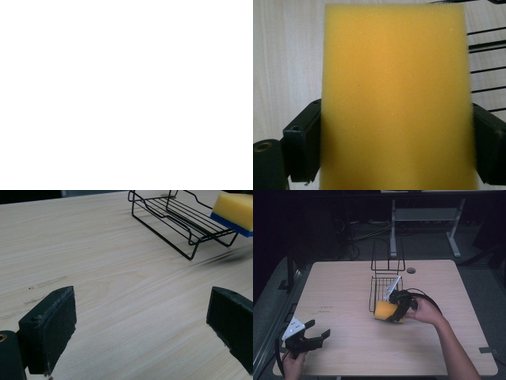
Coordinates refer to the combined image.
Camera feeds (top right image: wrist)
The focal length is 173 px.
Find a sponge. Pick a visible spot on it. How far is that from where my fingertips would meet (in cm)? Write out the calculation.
Where the fingertips would meet: pixel (388, 104), depth ≈ 11.2 cm
Sponge: pixel (394, 99), depth ≈ 6.7 cm
Forward = object depth − fingertip depth = 6.7 − 11.2 = -4.5 cm
Right of the fingertips ≈ -0.1 cm
Down from the fingertips ≈ -0.5 cm
Total distance = √(forward² + right² + down²) = √((-4.5)² + (-0.1)² + (-0.5)²) = 4.5 cm
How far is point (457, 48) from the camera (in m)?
0.070
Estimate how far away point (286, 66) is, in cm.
19.4
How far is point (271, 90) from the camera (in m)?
0.189
